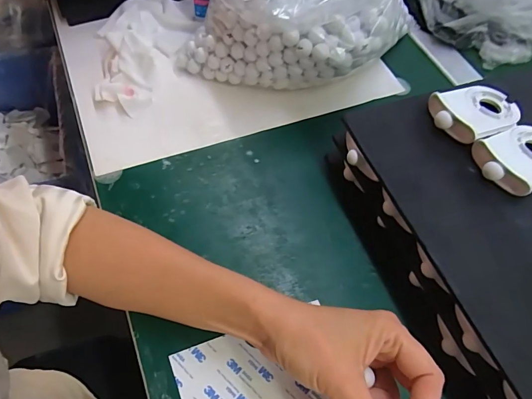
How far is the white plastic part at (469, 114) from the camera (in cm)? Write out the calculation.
Edges: (429, 113), (521, 114)
Physical size ≈ 8.5 cm
Size in the image = √((521 - 429)² + (114 - 113)²) = 92 px
Focal length ≈ 360 px
Depth = focal length · physical size / size in the image = 360 · 8.5 / 92 = 33.3 cm
